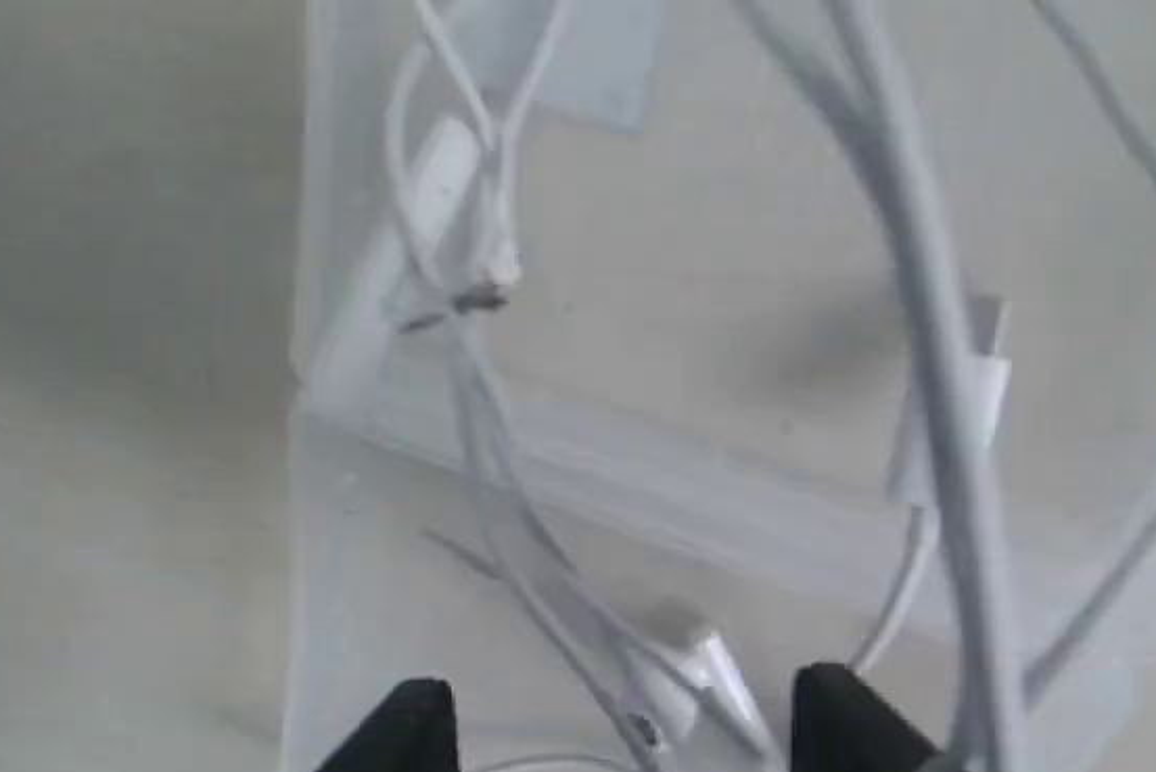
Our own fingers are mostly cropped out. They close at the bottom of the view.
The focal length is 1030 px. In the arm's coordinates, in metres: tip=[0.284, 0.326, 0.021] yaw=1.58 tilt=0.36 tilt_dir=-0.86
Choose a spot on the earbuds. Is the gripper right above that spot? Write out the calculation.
Earbuds: pixel (695, 660)
Where the gripper would land: (691, 544)
Offset right in the picture ≈ 0.002 m
Offset up in the picture ≈ -0.022 m
Picture right, in the arm's axes = (cos(yaw), sin(yaw)) = (cos(1.58), sin(1.58)) = (-0.009, 1.000)
Picture up, in the arm's axes = (-sin(yaw), cos(yaw)) = (-1.000, -0.009)
Move = offset right * picture right + offset up * picture up = 0.002 * (-0.009, 1.000) + (-0.022) * (-1.000, -0.009) = (0.022, 0.002) m
New position = tip + move = (0.284, 0.326) + (0.022, 0.002) = (0.306, 0.328) m
Length of the move = sqrt(0.022^2 + 0.002^2) = 0.022 m
Lined up (within 0.02 m)? 0.022 >= 0.02, so no
